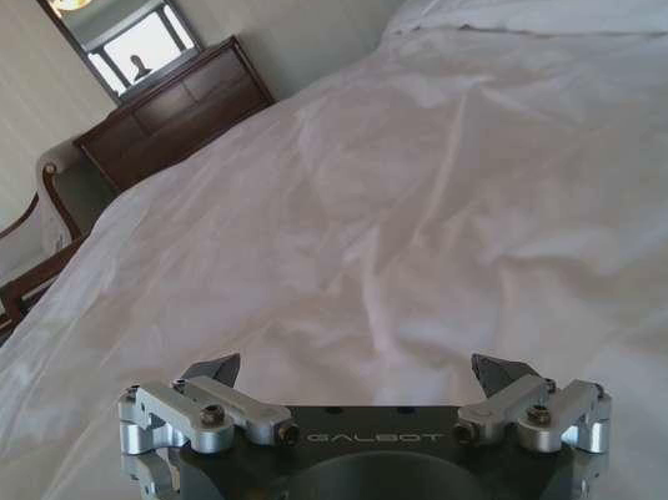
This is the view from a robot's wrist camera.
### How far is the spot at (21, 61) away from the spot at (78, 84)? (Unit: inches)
Around 13.7 inches, point to point.

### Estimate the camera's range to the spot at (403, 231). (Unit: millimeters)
Close to 444 millimeters.

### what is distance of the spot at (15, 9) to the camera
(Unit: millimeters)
Estimated at 2995 millimeters.

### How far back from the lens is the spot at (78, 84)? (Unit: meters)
I'd say 3.209 meters.

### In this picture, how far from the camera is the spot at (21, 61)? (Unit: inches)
The depth is 122.7 inches.

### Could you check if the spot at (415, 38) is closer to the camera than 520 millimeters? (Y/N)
N

